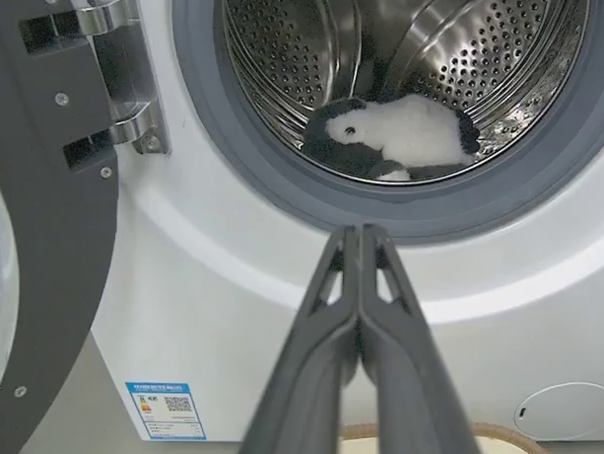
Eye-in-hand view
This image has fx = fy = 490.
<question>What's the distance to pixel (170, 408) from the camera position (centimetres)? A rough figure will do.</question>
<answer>58 cm.</answer>
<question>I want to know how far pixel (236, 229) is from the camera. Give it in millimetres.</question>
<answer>444 mm.</answer>
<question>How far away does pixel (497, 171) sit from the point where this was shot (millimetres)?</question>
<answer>432 mm.</answer>
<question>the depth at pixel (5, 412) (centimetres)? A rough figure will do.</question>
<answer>34 cm.</answer>
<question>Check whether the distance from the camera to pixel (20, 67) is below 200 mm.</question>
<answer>No.</answer>
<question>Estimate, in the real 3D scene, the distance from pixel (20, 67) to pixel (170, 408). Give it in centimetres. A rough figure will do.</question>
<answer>41 cm.</answer>
